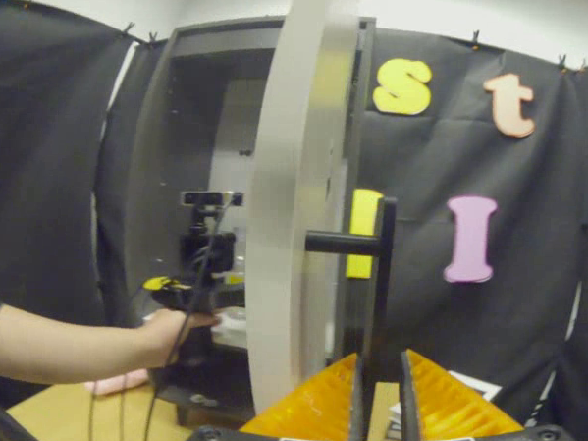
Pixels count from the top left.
Distance (the surface at 410,117, the surface at 402,143): 4 in.
farther from viewpoint the surface at 410,117 vs the surface at 192,420: The surface at 410,117.
measured depth of the surface at 375,358: 4 in.
distance camera to the surface at 402,143: 33 in.
viewer distance to the surface at 509,428: 2 in.
distance camera to the surface at 480,162: 30 in.
